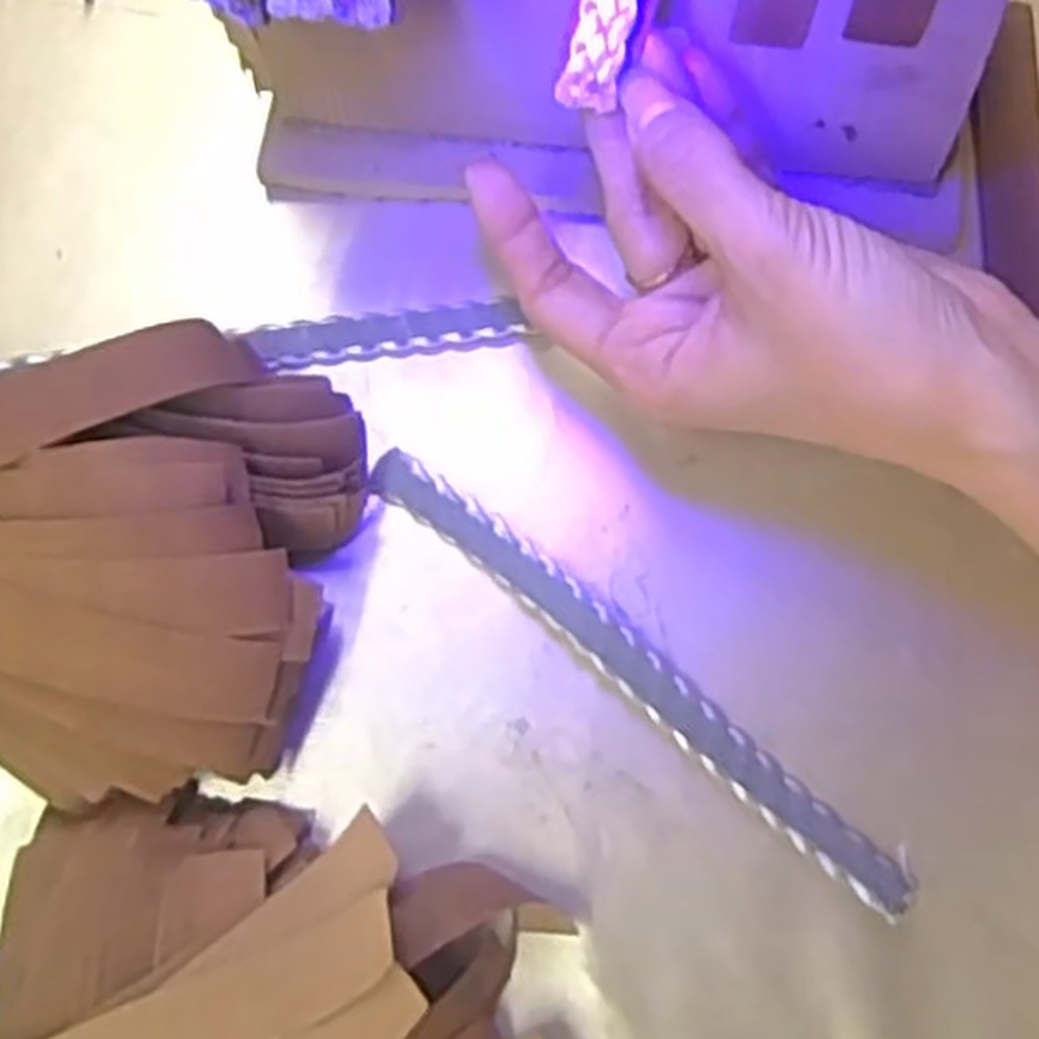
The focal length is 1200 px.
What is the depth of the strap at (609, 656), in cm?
31.2
